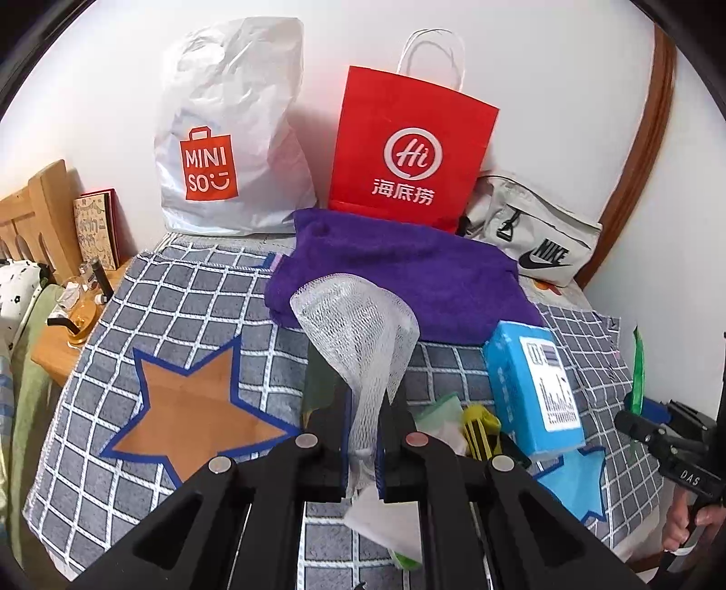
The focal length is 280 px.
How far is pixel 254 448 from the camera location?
20.9 cm

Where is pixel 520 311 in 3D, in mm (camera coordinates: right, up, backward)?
(242, 6, -368)

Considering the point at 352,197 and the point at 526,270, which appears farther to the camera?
the point at 526,270

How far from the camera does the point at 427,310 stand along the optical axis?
35.5cm

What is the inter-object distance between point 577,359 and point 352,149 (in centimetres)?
49.6

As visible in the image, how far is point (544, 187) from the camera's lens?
1.612 feet

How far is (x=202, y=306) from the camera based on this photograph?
297 mm

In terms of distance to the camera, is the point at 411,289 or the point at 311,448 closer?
the point at 311,448

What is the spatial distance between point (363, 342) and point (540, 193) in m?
0.493

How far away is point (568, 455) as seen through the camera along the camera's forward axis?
0.243 metres

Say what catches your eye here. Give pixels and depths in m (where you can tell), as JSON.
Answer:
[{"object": "wooden bedside shelf", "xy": [54, 353]}, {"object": "purple towel", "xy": [399, 272], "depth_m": 0.404}, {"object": "red paper bag", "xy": [408, 150], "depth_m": 0.354}, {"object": "checked cloth", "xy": [181, 317], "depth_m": 0.281}, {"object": "blue tissue pack", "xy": [536, 390], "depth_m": 0.235}, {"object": "white MINISO bag", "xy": [226, 135], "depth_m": 0.251}]

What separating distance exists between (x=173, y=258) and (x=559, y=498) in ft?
1.938

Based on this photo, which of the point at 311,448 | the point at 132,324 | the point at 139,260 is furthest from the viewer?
the point at 139,260

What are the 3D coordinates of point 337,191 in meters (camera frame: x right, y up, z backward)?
(-0.034, 0.198, -0.415)

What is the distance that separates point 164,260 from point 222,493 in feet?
1.262

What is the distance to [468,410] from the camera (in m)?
0.212

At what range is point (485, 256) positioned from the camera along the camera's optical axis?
450 millimetres

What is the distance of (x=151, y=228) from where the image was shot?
53.5 centimetres
